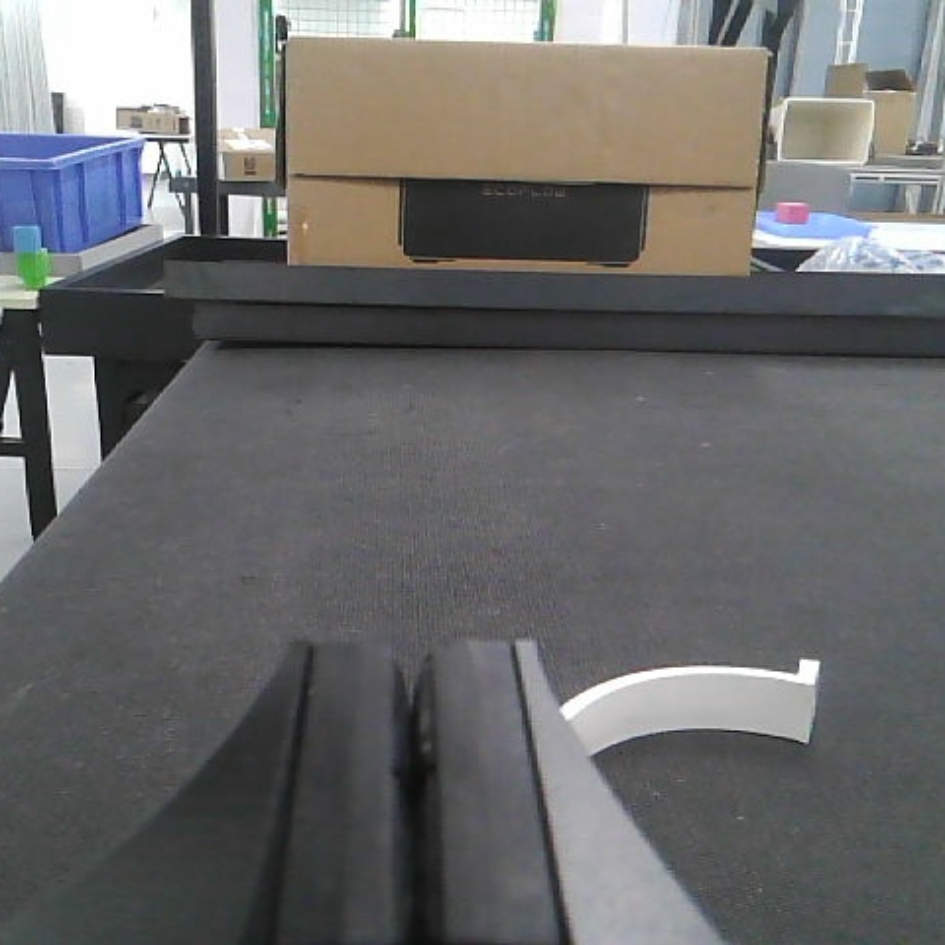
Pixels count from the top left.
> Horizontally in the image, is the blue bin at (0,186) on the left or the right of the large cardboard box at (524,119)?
left
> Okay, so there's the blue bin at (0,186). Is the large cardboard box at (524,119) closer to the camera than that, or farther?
closer
